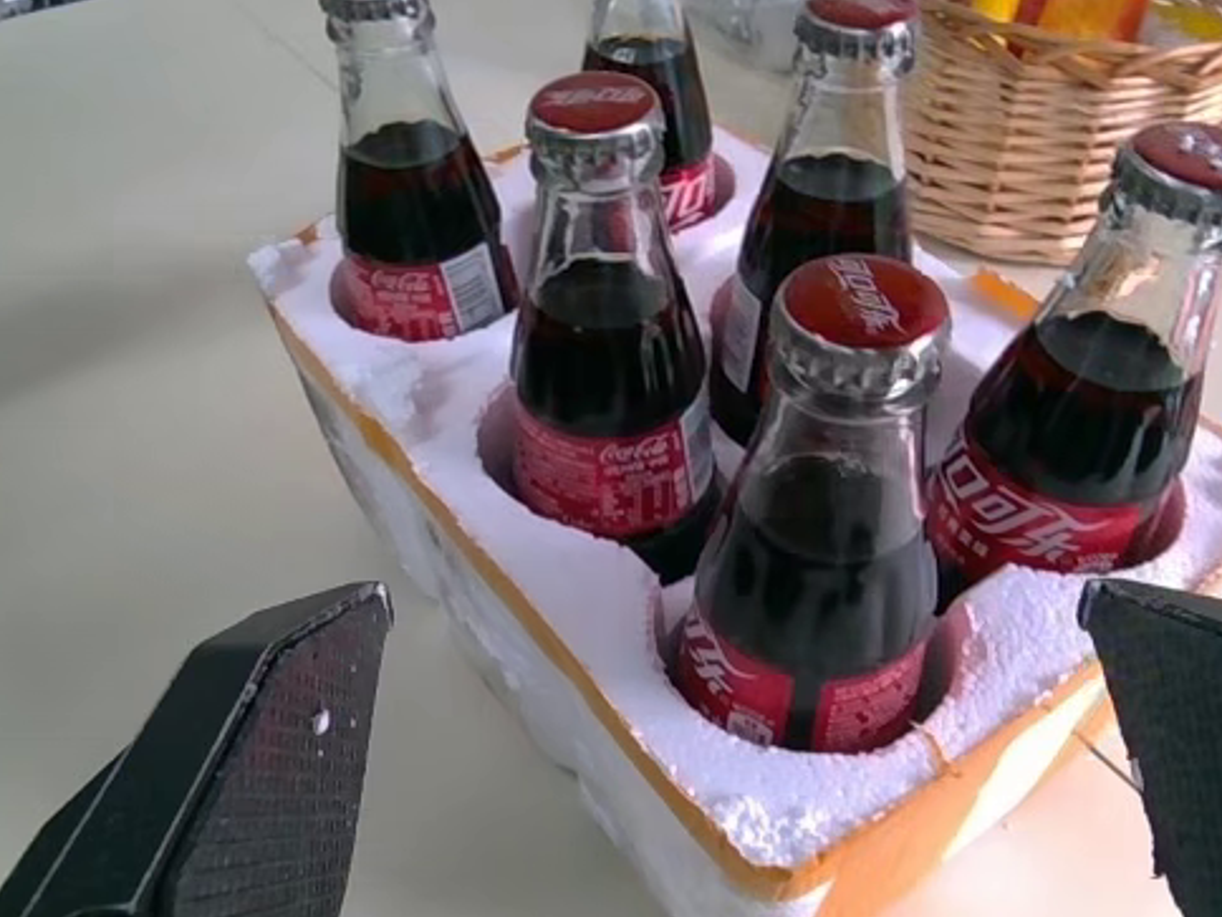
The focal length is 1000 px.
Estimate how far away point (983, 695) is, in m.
0.189
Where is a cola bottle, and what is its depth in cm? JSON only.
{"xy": [804, 640], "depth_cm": 17.7}
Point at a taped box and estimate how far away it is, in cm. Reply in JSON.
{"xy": [768, 847], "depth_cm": 17.4}
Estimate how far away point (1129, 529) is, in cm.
20.1
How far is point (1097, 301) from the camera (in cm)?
18.6
